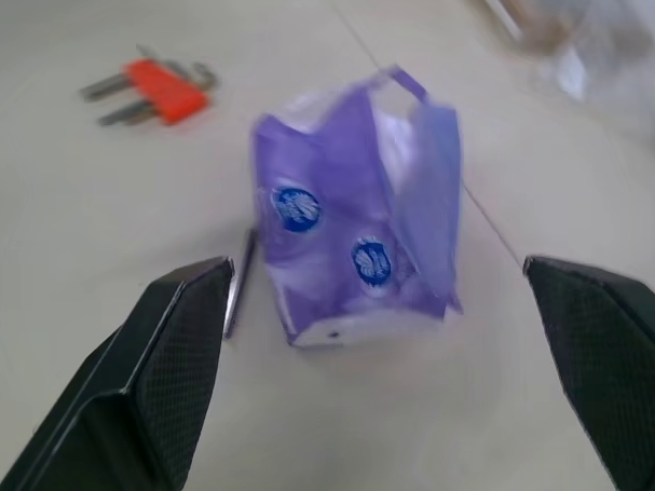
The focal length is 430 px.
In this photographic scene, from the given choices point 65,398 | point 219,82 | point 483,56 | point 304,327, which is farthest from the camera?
point 483,56

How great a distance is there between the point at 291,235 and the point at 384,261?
4.6cm

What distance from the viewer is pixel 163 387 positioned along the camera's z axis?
0.213 feet

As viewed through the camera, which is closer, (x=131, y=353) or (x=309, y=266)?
(x=131, y=353)

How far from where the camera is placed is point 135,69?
254 mm

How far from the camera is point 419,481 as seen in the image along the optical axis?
185mm

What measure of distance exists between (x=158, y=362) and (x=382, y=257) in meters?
0.14

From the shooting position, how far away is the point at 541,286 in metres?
0.10

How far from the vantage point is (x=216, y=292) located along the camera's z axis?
89 mm

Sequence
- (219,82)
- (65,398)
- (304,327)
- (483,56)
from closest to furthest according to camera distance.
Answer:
(65,398)
(304,327)
(219,82)
(483,56)

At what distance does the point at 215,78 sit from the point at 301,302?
16.7cm

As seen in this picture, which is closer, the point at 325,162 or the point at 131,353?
the point at 131,353

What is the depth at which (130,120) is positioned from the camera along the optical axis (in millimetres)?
238

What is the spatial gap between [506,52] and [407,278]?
30.1cm

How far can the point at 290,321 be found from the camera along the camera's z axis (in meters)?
0.20

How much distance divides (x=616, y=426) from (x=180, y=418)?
7.3cm

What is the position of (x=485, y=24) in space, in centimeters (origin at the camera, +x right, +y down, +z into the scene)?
(14.5, -20.3, 39.3)

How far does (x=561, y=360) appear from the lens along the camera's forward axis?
0.09 metres

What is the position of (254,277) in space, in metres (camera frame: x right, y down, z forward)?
(-0.037, 0.017, 0.218)

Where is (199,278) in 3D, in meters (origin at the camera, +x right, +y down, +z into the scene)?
(-0.024, 0.006, 0.081)

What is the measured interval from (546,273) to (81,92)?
0.25 meters

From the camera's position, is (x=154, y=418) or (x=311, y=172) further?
(x=311, y=172)

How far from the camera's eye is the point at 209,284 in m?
0.09
